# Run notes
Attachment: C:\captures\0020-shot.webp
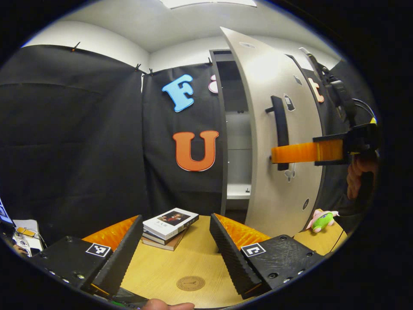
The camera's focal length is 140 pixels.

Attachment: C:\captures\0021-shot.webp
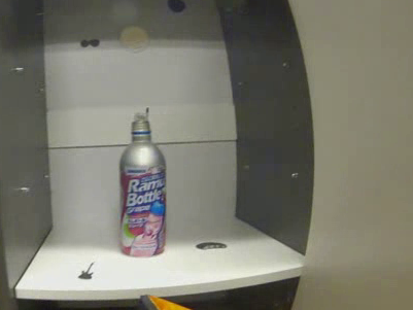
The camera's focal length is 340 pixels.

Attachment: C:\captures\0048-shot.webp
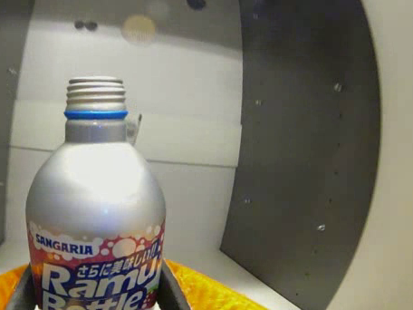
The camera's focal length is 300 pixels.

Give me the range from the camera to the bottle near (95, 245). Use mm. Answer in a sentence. The camera is 94 millimeters from the bottle near (95, 245).
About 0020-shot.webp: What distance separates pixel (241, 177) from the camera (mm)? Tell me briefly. 694 millimeters, roughly.
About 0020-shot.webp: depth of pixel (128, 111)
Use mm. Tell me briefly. Looks like 743 millimeters.
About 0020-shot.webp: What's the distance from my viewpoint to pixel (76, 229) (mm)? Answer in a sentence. I'd say 346 millimeters.
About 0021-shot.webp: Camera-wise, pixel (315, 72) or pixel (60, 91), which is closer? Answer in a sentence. It looks like pixel (315, 72) is nearer.
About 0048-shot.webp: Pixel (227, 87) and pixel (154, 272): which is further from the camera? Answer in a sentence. Pixel (227, 87), it's more distant.
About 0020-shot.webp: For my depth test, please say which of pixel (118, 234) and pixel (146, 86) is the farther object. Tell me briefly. Farther: pixel (146, 86)
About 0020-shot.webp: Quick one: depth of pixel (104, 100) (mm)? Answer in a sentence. It's about 551 millimeters away.
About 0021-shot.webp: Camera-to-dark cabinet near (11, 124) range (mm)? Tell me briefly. Approximately 303 millimeters.
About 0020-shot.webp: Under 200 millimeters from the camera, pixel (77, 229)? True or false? false
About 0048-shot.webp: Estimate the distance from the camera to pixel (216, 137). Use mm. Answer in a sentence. Pixel (216, 137) sits about 342 millimeters away.
